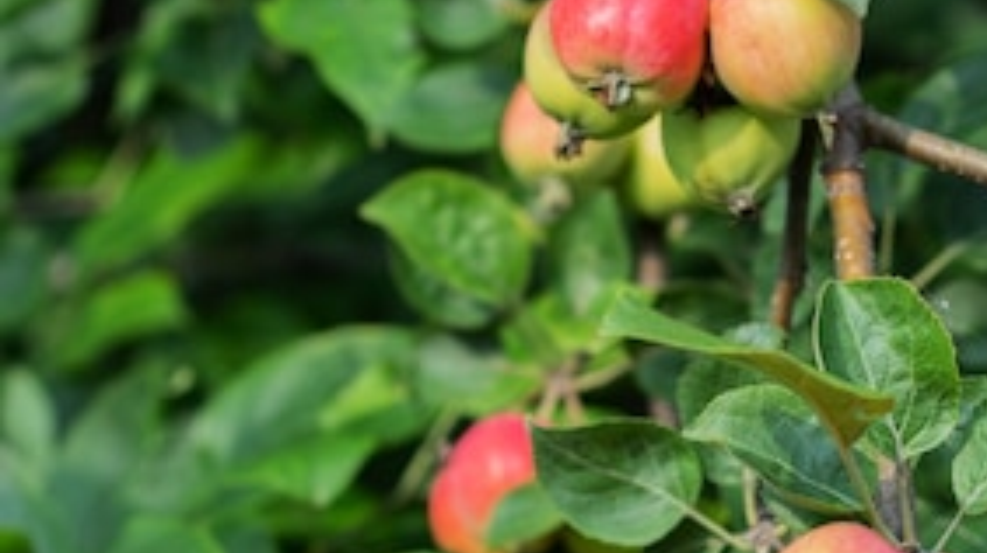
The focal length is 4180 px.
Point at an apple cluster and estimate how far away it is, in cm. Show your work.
Pixel: (677, 78)
Opposite edges: (505, 110), (859, 43)
Span in pixels = √((859 - 505)² + (110 - 43)²) = 360 px
Actual span ≈ 8.5 cm
Distance = focal length × actual span / span in pixels = 4180 × 8.5 / 360 = 98.7 cm
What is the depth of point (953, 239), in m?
1.214
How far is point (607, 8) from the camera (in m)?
0.980
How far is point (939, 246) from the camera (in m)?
1.226
